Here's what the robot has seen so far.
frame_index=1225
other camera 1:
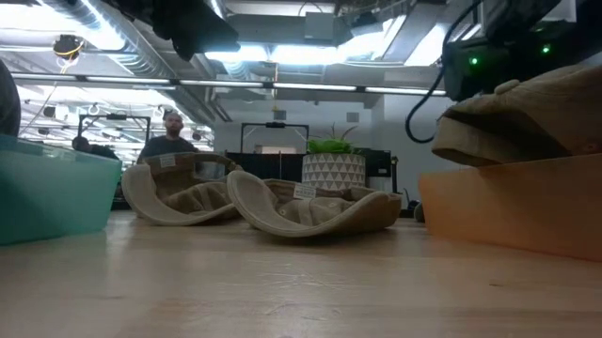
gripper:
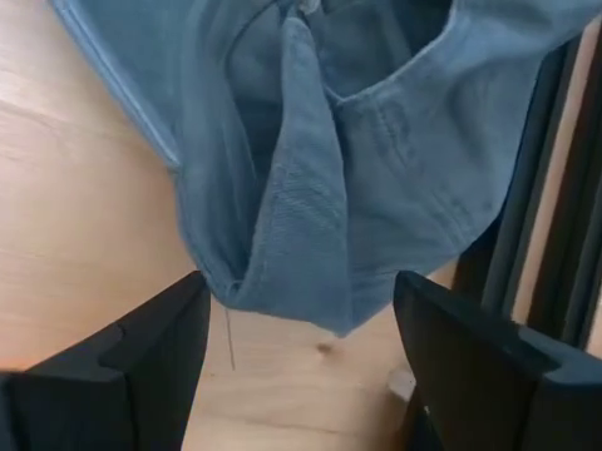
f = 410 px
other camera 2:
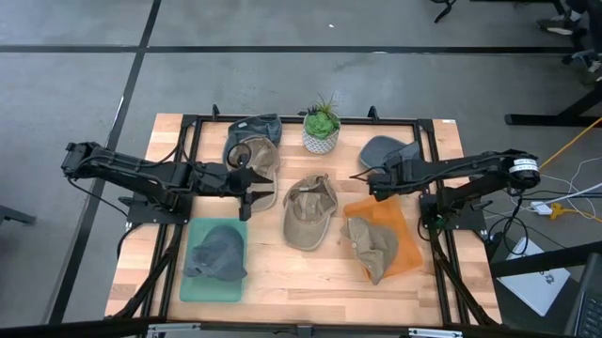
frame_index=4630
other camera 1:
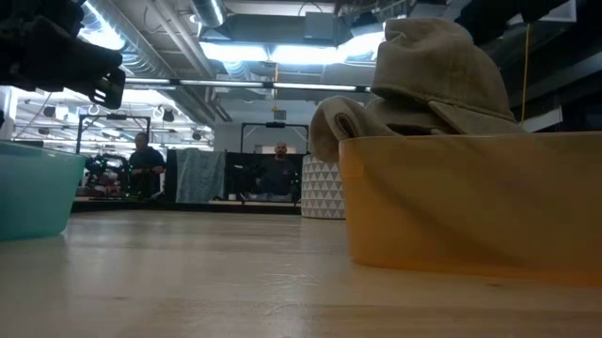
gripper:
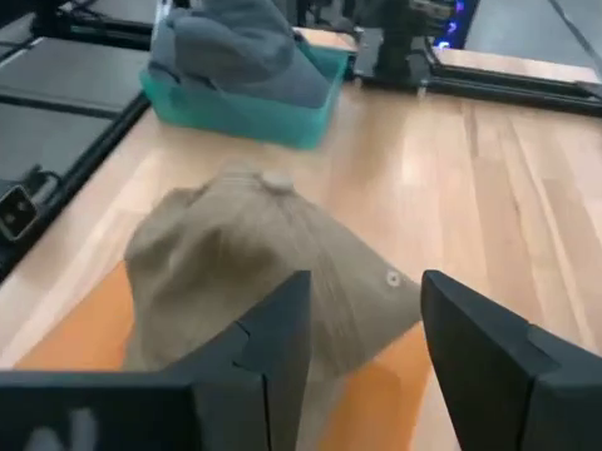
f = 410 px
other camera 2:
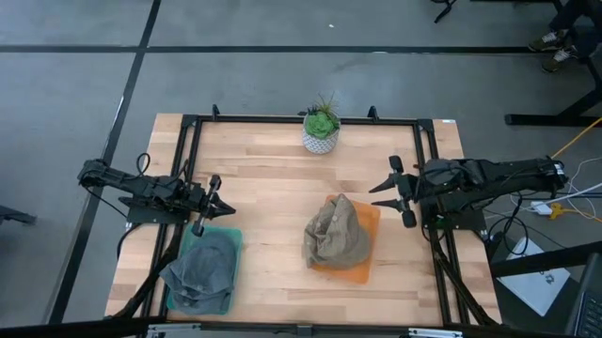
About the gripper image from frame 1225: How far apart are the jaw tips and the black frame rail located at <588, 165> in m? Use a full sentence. Measured from the fingertips, the black frame rail located at <588, 165> is 0.206 m away.
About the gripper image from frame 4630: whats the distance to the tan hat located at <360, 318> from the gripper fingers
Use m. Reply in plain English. Straight-line range from the fingertips to the tan hat located at <360, 318>: 0.113 m.
